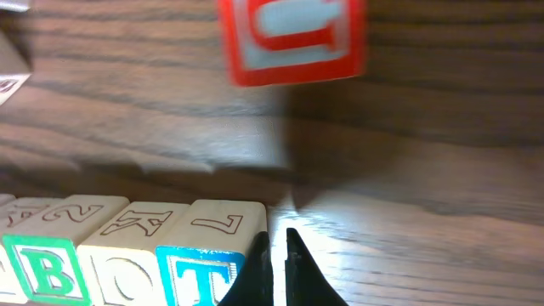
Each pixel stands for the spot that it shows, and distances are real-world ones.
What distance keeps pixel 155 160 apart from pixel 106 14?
0.179 feet

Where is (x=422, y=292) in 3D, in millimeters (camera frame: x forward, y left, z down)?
(108, -61, 56)

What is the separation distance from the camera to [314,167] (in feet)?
0.328

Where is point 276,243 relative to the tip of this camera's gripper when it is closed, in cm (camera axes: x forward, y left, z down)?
(1.8, -0.3, 0.3)

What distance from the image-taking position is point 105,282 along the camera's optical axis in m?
0.092

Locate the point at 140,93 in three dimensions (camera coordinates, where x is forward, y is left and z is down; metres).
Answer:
(0.103, 0.048, -0.022)

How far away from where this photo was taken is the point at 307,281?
0.061 meters

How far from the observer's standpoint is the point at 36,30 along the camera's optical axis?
10.2cm

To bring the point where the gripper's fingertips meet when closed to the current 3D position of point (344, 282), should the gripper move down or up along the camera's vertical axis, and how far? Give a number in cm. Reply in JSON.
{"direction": "down", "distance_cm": 1.9}

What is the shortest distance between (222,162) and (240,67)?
0.164 feet

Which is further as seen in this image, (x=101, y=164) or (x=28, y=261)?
(x=101, y=164)

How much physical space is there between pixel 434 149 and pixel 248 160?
64 millimetres

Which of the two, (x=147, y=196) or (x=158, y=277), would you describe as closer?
(x=158, y=277)

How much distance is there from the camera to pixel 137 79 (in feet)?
0.332

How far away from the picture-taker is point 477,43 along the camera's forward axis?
79mm

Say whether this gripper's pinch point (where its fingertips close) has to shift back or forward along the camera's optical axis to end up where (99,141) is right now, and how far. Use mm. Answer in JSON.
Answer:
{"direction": "forward", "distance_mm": 18}

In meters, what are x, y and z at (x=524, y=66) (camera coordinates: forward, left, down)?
(0.079, -0.074, -0.025)

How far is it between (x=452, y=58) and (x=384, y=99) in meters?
0.022

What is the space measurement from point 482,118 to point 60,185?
16.7cm

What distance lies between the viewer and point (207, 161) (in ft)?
0.350

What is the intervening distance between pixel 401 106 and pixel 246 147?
54 millimetres

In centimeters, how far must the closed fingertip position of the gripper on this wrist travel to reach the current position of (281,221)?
1.7

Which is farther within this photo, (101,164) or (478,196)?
(101,164)

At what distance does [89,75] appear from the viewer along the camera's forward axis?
104 millimetres

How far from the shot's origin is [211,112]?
10.0 cm
